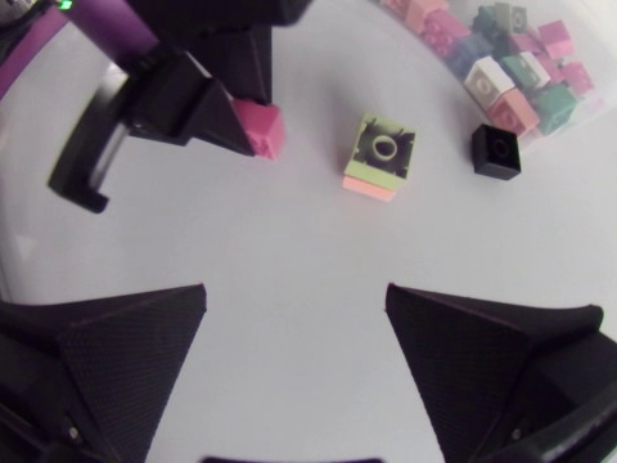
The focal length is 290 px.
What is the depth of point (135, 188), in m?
0.20
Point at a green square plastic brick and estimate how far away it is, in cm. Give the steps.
Position in the image: (383, 147)
Opposite edges: (355, 143), (409, 161)
Size in pixels = √((409 - 355)² + (161 - 143)²) = 57 px
Physical size ≈ 3.0 cm
Distance from the camera = focal length · physical size / size in pixels = 290 · 3.0 / 57 = 15.3 cm
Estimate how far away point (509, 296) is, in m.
0.16
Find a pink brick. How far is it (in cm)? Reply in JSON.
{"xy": [261, 117], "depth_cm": 16.0}
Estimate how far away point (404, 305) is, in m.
0.09
